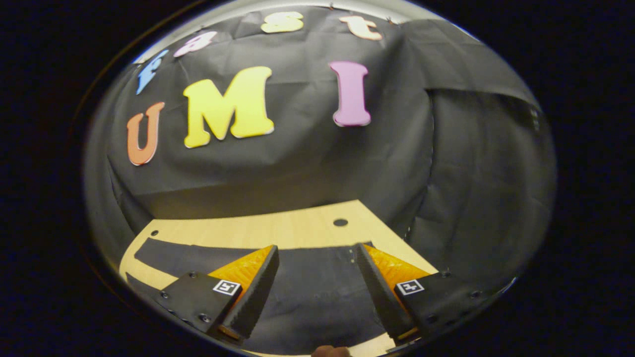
Prompt: The table @ <278, 228>: how much farther than the spot at <335, 241>?
Response: 91 mm.

Prompt: The spot at <268, 103> is it farther from camera than the jeans @ <312, 293>? Return a boolean.
Response: True

Prompt: depth of the spot at <400, 149>
Response: 692 mm.

Prompt: Out of the spot at <441, 178> and the spot at <291, 137>, which is closer in?
Response: The spot at <291, 137>.

Prompt: What depth does the camera see the spot at <252, 189> at?
Response: 594 mm.

